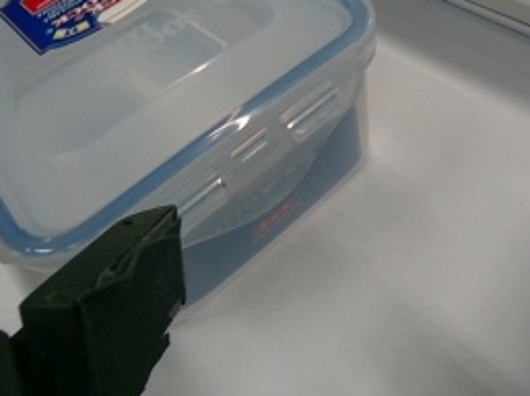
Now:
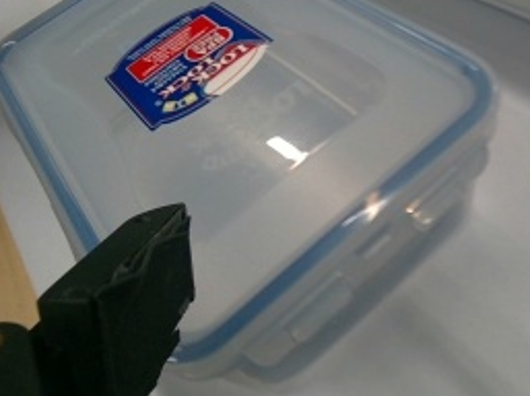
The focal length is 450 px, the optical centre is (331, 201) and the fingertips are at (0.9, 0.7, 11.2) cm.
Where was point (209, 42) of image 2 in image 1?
out of view
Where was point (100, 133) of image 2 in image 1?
out of view
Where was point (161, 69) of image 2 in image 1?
[56, 2]
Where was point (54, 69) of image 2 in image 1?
out of view
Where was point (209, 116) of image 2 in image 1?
[98, 42]
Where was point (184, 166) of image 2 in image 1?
[70, 84]
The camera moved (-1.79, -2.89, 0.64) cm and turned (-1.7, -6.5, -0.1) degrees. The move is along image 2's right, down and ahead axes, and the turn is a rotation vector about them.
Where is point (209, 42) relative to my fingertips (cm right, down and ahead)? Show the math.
Match in image 1: out of view, so can't triangulate
Depth by eye ≈ 16.1 cm
Right of the camera = (x − centre x) × depth ÷ focal length = (209 − 331) × 16.1 ÷ 450 = -4.4 cm
Down from the camera = (y − centre y) × depth ÷ focal length = (42 − 201) × 16.1 ÷ 450 = -5.7 cm
From the fingertips = (right, down, depth) − fingertips = (-4.4, -5.7, 16.1) − (0.9, 0.7, 11.2) = (-5.3, -6.4, 4.9) cm
If I closed now, would that point be between the fingertips? no
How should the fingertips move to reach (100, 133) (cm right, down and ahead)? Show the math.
Match in image 1: out of view, so can't triangulate
Depth by eye ≈ 14.9 cm
Right of the camera = (x − centre x) × depth ÷ focal length = (100 − 331) × 14.9 ÷ 450 = -7.6 cm
Down from the camera = (y − centre y) × depth ÷ focal length = (133 − 201) × 14.9 ÷ 450 = -2.3 cm
From the fingertips = (right, down, depth) − fingertips = (-7.6, -2.3, 14.9) − (0.9, 0.7, 11.2) = (-8.5, -3.0, 3.7) cm
If I closed now, would that point be between the fingertips? no
